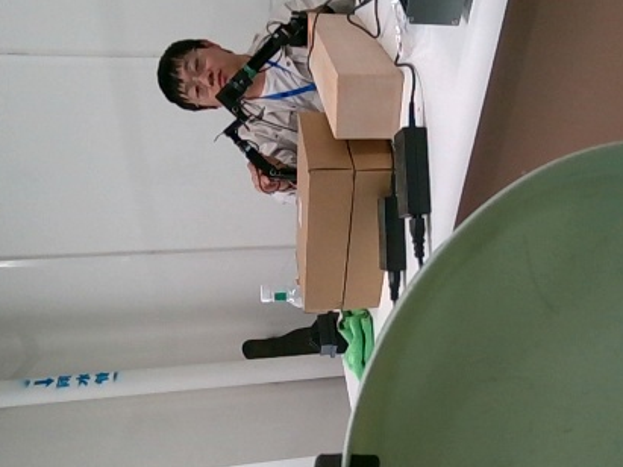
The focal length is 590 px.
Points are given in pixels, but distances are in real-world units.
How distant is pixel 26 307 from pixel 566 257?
2788mm

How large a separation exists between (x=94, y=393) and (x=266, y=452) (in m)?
0.78

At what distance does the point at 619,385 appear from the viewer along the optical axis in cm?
17.8

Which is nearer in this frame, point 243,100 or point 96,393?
point 243,100

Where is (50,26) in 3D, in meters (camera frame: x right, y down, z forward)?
(-0.811, -0.648, 1.989)

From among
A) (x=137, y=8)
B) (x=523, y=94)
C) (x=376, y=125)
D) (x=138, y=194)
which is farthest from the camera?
(x=138, y=194)

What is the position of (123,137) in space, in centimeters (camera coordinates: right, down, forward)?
(-66.8, -34.3, 222.8)

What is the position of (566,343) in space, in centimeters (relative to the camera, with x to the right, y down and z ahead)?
(7.9, 3.4, 17.2)

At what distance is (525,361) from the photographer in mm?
170

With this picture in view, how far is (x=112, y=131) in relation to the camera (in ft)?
7.26

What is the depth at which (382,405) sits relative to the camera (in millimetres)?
153

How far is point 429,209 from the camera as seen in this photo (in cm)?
69.3

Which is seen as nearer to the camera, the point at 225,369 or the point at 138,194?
the point at 138,194

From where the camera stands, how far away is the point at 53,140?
2.21 meters

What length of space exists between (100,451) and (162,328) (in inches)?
22.89

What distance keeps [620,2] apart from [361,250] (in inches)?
25.41

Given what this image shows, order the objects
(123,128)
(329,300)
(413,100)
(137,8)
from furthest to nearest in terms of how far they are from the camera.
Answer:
(123,128), (137,8), (329,300), (413,100)

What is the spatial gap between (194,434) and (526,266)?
257.7 centimetres

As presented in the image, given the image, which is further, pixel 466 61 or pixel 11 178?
pixel 11 178

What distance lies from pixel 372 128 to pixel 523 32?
0.42 metres

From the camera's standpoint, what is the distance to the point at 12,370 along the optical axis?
2818 mm

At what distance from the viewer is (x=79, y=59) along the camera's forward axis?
205.6 cm

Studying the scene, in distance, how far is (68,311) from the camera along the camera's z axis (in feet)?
8.76
